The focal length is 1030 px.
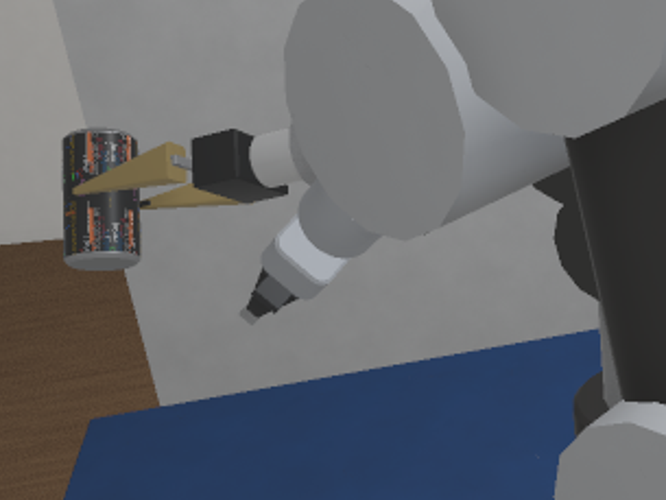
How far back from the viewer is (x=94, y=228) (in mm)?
979

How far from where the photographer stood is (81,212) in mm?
984

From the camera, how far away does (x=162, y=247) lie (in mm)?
1183

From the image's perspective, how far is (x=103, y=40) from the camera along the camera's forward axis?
43.33 inches

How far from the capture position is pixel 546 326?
123.7cm

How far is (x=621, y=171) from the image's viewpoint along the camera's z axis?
1.116 feet

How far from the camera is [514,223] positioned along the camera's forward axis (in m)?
1.19
